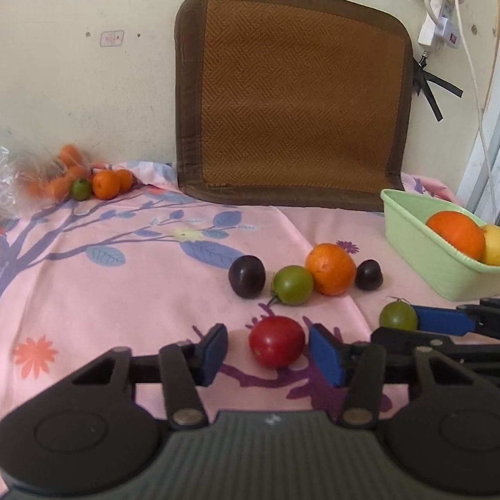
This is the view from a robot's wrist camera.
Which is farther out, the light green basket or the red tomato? light green basket
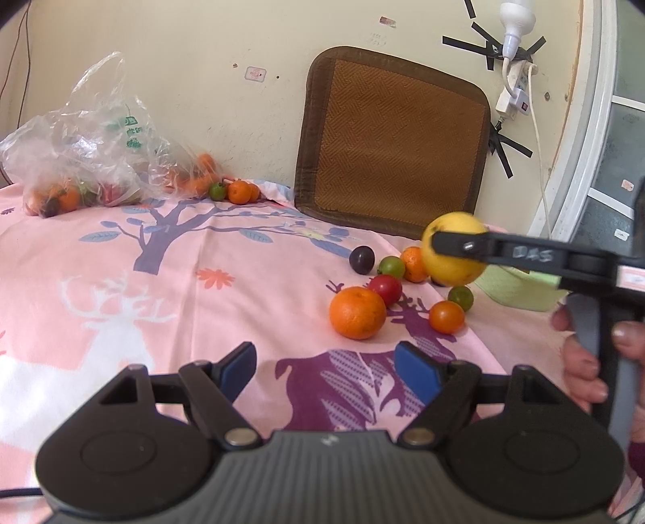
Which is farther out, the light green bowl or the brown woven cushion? brown woven cushion
